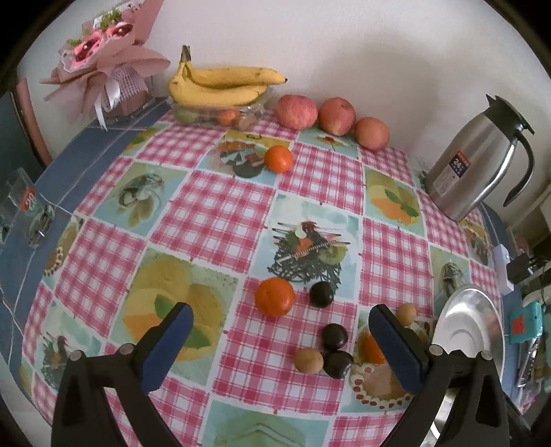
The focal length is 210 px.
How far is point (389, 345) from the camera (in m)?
0.082
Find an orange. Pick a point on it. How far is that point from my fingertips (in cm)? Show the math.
Where the fingertips would meet: at (278, 297), depth ≈ 13.1 cm
Orange: at (274, 295), depth ≈ 17.9 cm
Ahead = object depth - fingertip depth = 17.9 - 13.1 = 4.8 cm
Right of the fingertips ≈ -0.4 cm
Down from the fingertips ≈ 1.1 cm
Total distance = √(ahead² + right² + down²) = √(4.8² + (-0.4)² + 1.1²) = 4.9 cm
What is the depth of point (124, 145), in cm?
29.1
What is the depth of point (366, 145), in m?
0.359
